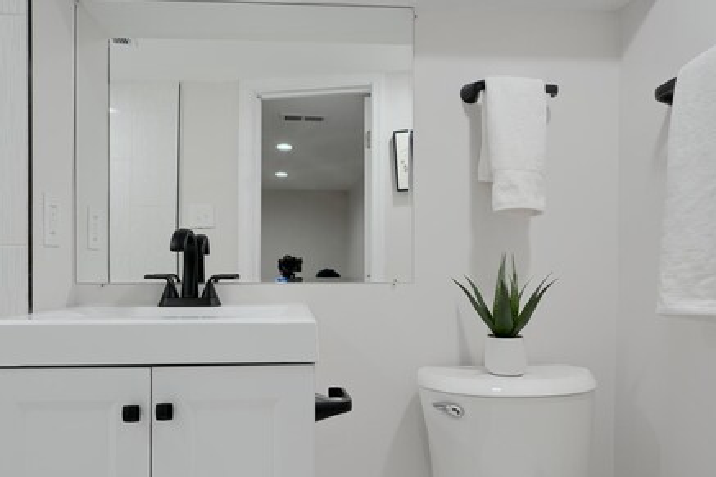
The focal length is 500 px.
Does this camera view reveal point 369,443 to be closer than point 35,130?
No

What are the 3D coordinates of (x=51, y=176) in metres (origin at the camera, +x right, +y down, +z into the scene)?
(-0.76, -0.15, 1.17)

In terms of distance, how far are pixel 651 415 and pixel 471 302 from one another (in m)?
0.53

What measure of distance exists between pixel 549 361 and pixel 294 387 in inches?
36.1

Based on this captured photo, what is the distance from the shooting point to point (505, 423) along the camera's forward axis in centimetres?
113

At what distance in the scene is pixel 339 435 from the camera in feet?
4.46

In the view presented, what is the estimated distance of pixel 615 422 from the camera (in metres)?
1.45

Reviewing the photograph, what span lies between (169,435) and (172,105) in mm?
958

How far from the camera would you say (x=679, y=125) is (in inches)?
43.8

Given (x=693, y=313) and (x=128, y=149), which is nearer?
(x=693, y=313)

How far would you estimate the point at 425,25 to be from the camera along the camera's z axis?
4.82 ft

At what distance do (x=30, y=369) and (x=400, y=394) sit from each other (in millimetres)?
939

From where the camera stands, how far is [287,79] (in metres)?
1.43

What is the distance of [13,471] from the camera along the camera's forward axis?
73 centimetres

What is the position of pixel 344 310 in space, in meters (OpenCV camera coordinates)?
(-0.04, 0.21, 1.39)

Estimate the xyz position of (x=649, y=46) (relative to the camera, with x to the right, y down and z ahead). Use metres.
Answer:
(0.75, -0.49, 1.40)

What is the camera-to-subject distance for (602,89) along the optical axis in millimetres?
1521

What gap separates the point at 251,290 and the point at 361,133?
0.54 metres

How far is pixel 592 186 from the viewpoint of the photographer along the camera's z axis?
1.50 metres

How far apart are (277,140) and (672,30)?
1019 millimetres
